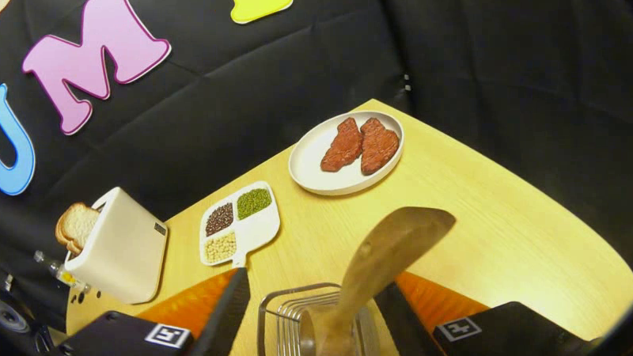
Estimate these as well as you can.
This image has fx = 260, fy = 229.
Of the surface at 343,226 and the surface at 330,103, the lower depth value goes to the surface at 343,226.
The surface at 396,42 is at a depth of 26 in.
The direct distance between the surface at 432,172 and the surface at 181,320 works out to 13 in.
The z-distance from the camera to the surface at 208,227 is 17 in.
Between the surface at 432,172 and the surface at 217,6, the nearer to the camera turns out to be the surface at 432,172.
